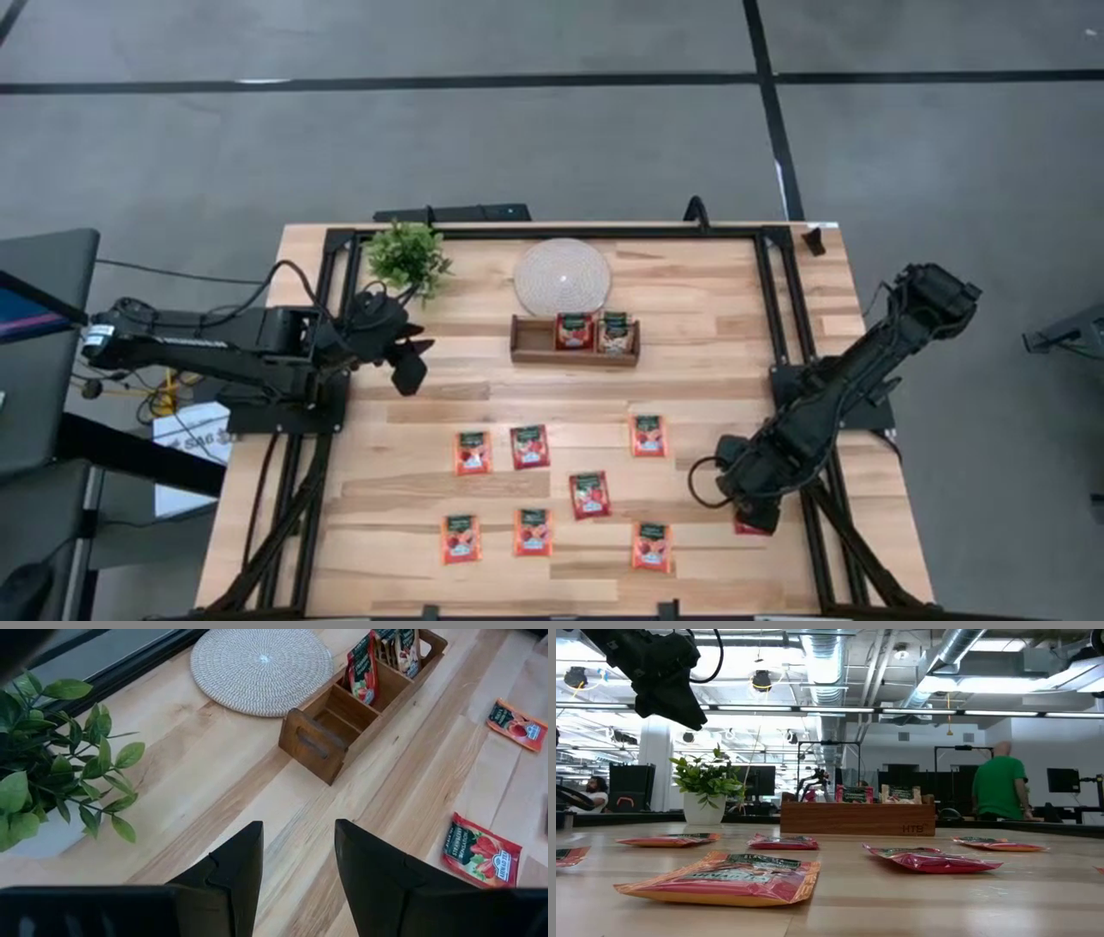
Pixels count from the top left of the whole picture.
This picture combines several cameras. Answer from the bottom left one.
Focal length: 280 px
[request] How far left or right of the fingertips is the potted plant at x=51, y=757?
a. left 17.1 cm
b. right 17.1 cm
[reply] a.
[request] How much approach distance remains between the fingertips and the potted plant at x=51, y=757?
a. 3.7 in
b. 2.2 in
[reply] a.
